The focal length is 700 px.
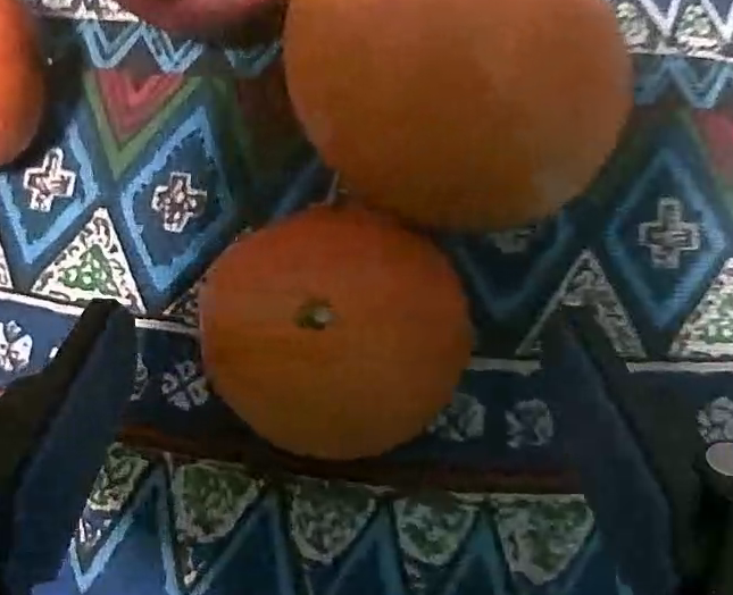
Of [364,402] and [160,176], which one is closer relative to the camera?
[364,402]

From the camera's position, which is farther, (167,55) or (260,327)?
(167,55)

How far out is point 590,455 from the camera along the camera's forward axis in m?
0.10

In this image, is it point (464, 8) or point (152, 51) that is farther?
point (152, 51)

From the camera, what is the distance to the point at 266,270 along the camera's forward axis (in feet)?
0.36

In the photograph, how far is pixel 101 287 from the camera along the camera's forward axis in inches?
5.96

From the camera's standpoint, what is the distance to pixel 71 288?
0.498ft

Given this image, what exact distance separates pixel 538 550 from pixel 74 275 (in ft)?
0.38

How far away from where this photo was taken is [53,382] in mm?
94

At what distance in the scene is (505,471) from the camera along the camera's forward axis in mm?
138

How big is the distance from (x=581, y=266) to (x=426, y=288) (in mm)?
50

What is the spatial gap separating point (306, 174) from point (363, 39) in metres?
0.05

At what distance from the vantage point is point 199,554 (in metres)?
0.14

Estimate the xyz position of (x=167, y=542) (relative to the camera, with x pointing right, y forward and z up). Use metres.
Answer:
(-0.041, 0.139, -0.054)

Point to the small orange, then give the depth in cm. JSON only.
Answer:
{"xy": [334, 330], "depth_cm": 10.4}

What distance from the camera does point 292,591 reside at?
5.27 inches

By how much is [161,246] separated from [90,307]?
0.140 feet

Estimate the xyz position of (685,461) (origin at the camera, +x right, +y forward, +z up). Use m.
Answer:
(0.040, 0.082, -0.023)
